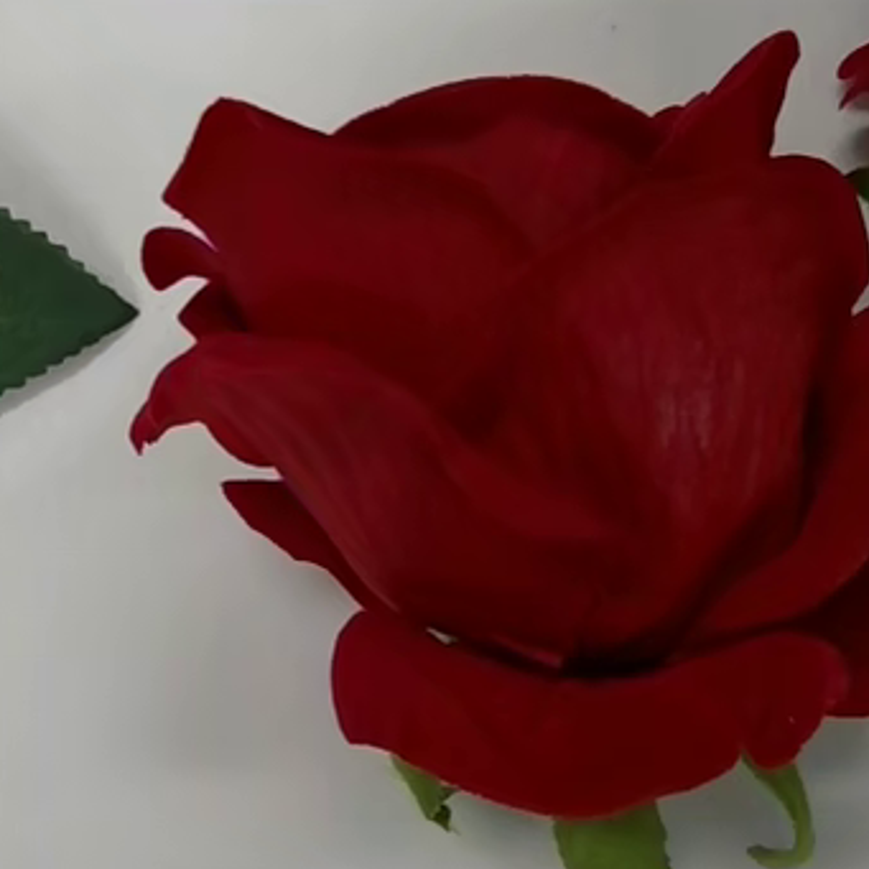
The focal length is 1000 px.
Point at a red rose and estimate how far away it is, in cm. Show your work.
Position in the image: (589, 452)
Opposite edges: (499, 80), (587, 816)
Apparent span = sqrt((587 - 499)^2 + (816 - 80)^2) = 741 px
Physical span ≈ 6.7 cm
Distance from the camera = focal length * physical span / apparent span = 1000 * 6.7 / 741 = 9.0 cm
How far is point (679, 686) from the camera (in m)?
0.086
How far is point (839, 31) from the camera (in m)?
0.153
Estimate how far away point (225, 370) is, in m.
0.087
